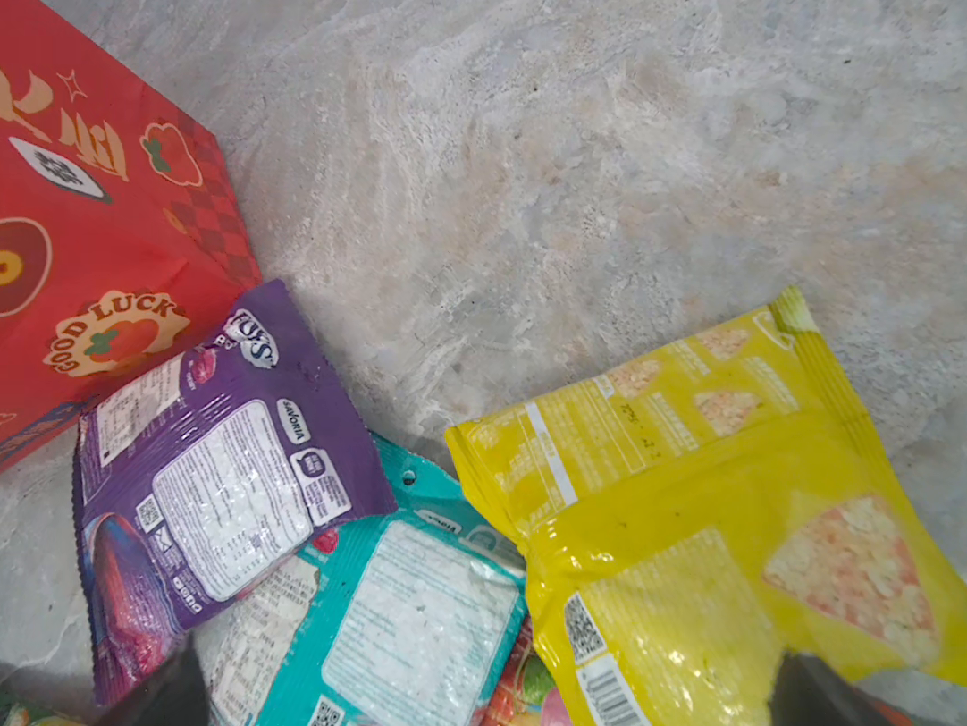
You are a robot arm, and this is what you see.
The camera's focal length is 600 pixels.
Ranking the objects by how close they appear to the image's bottom edge, closest first, does the yellow plastic packet at x=691, y=490 rank above the teal packet at x=351, y=710?
No.
Which direction, as seen by the camera, would carry the yellow plastic packet at x=691, y=490 away from the teal packet at x=351, y=710 rather than toward it: left or right?
Right.
An arrow drawn on the photo from the yellow plastic packet at x=691, y=490 to the teal packet at x=351, y=710 points which way horizontally, left or right?
Left.
